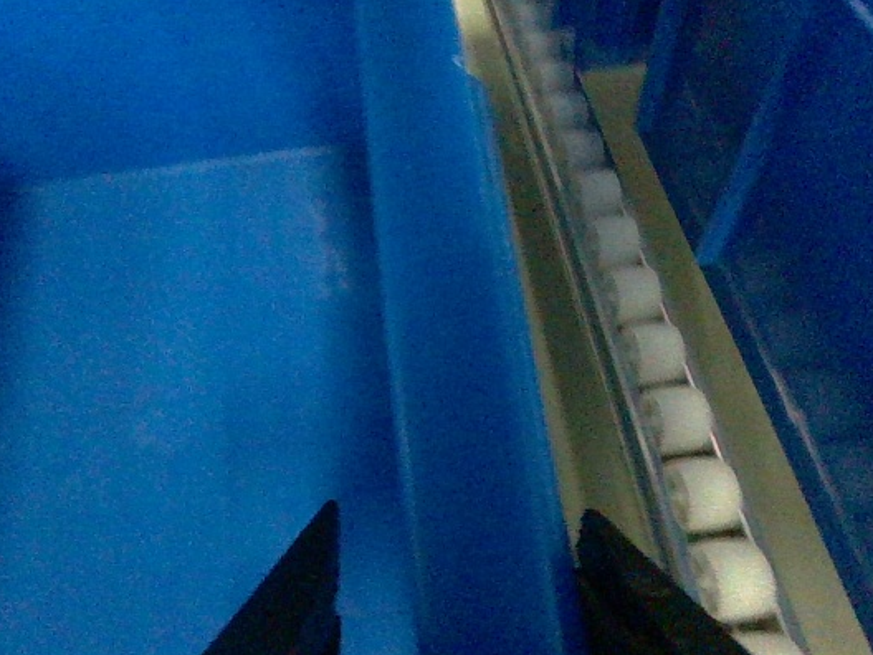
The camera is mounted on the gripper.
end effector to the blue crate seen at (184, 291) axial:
16 cm
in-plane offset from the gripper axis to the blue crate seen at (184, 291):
9 cm left, then 4 cm down
